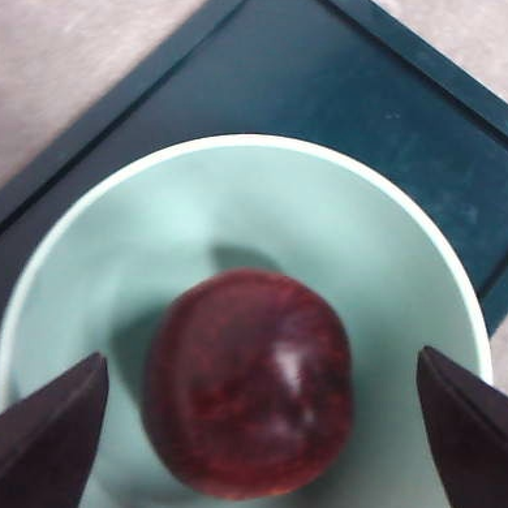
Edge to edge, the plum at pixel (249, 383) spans 5.8 cm.
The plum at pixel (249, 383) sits 15.1 cm from the camera.
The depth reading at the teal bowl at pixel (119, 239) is 17.5 cm.
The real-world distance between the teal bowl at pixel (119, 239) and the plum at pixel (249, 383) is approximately 5.9 cm.
